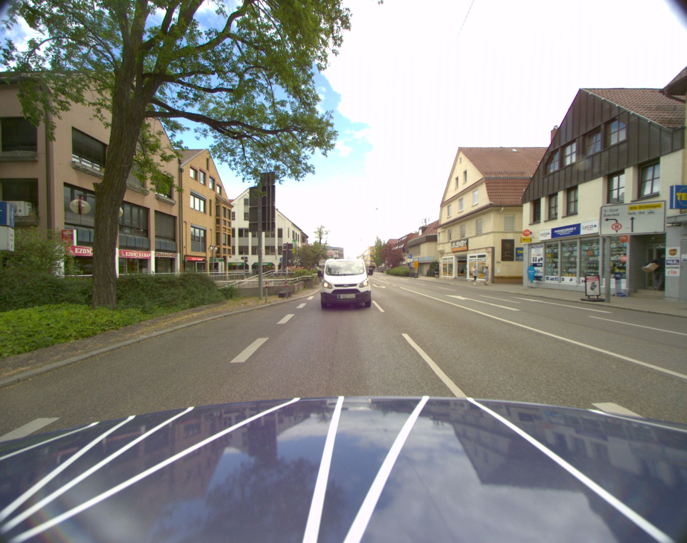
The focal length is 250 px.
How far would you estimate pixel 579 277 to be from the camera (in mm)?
14720

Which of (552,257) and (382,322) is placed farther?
(552,257)

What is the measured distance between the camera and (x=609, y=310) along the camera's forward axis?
988cm

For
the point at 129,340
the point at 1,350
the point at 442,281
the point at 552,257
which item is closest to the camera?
the point at 1,350

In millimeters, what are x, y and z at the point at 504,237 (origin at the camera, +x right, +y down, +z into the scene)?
(14558, -3059, 22827)

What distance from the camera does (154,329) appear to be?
6.65 meters

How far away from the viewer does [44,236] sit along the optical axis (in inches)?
457

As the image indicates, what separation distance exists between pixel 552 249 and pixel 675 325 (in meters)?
11.2

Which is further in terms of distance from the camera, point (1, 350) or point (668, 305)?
point (668, 305)

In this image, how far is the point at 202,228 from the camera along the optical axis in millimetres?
27171

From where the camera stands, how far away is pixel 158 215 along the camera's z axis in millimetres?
20956

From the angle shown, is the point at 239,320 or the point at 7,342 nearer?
the point at 7,342

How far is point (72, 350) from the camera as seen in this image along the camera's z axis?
15.7 ft

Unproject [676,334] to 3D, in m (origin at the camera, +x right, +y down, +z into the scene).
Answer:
(8.12, 1.53, 6.18)

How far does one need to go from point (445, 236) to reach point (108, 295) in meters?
33.7

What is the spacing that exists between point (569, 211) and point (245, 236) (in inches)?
1822

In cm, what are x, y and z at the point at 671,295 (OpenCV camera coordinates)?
(1370, 101, 1056)

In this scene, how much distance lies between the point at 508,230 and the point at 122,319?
1066 inches

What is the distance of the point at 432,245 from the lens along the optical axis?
162 ft

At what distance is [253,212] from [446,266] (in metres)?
27.7

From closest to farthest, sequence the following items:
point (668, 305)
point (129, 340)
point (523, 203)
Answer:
point (129, 340), point (668, 305), point (523, 203)

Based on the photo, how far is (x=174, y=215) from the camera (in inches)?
892

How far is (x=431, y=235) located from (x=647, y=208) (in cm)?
4007
